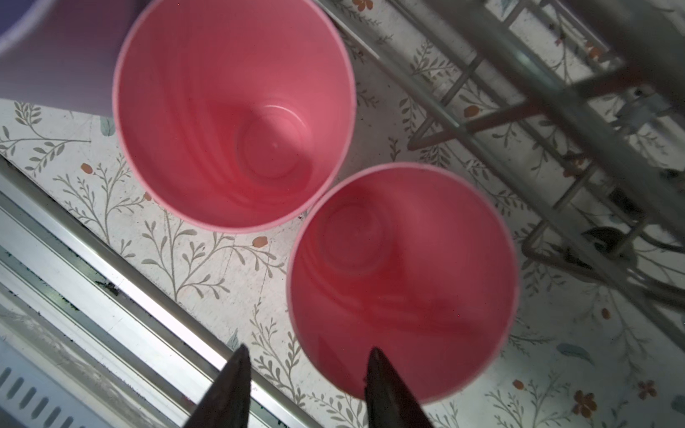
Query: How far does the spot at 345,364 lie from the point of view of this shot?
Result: The range from the camera to the spot at 345,364 is 111 mm.
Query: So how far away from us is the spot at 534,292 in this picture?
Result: Measured from the camera, the spot at 534,292 is 220 mm away.
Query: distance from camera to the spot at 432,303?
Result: The camera sees the spot at 432,303 at a depth of 140 mm.
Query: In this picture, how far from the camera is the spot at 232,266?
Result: The distance between the lens and the spot at 232,266 is 191 mm.
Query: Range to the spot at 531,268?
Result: The estimated depth of the spot at 531,268 from the camera is 218 mm.
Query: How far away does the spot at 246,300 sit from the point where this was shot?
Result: From the viewpoint of this photo, the spot at 246,300 is 195 mm away.
